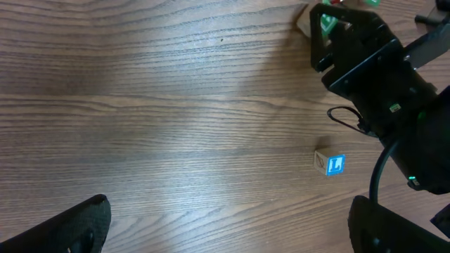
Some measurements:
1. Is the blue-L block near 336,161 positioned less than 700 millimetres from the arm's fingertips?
yes
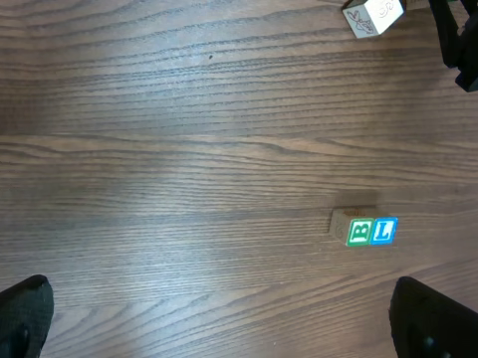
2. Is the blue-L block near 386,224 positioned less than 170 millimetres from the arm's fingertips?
no
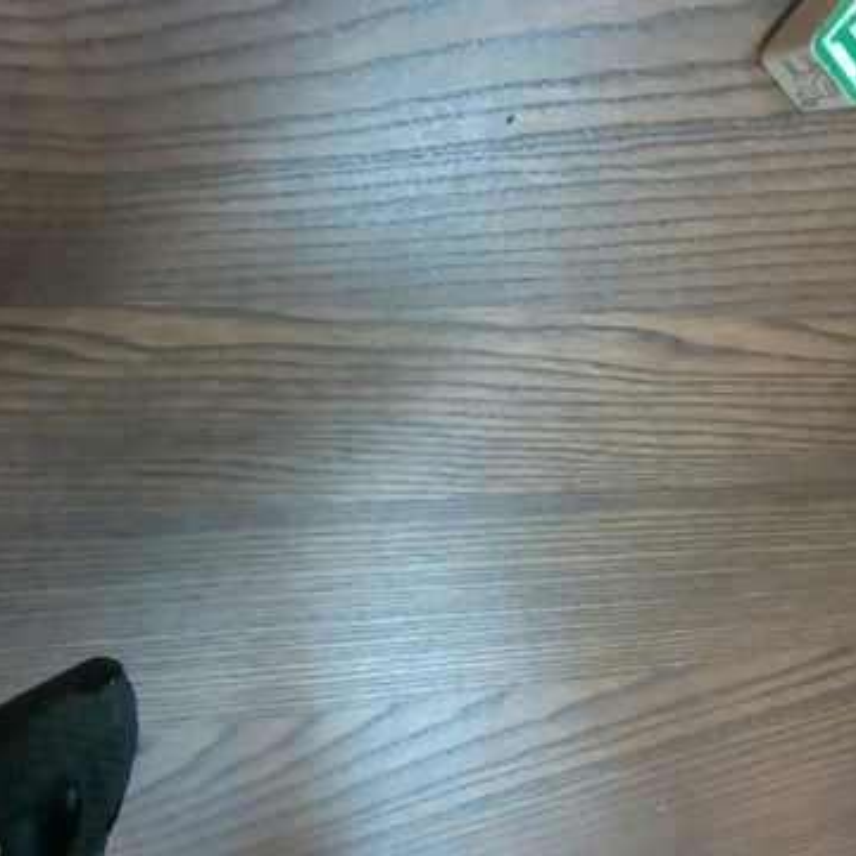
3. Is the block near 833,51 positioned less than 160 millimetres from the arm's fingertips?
no
